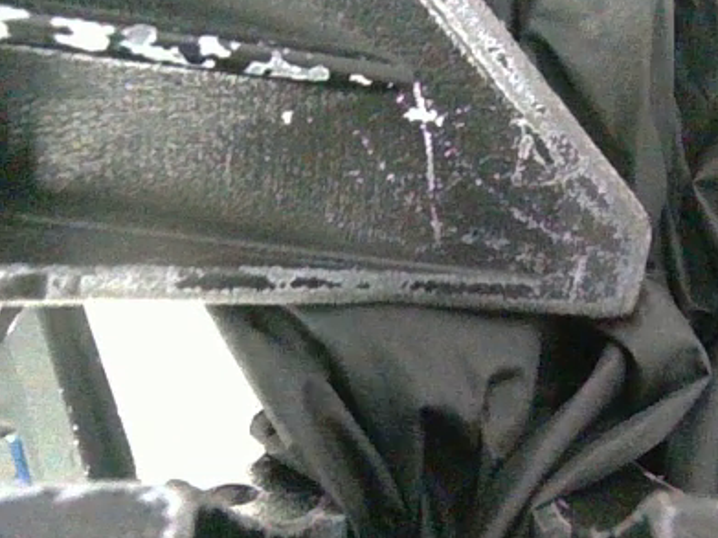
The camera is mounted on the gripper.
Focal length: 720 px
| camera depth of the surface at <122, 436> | 30.9 cm |
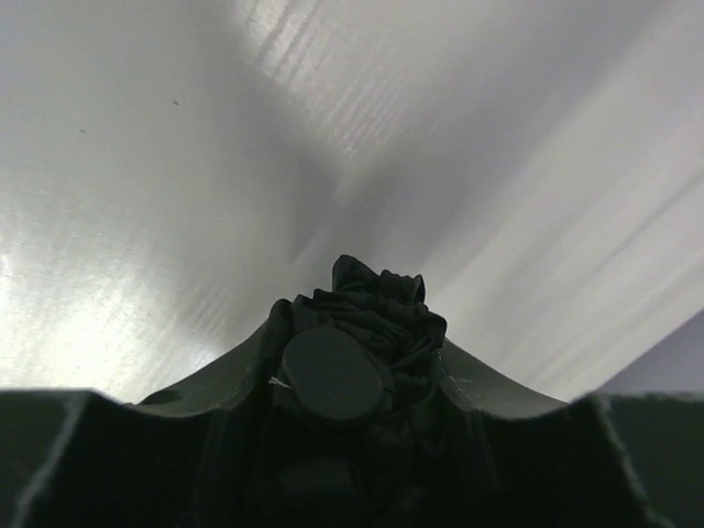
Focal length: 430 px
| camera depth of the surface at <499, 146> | 16.9 cm |
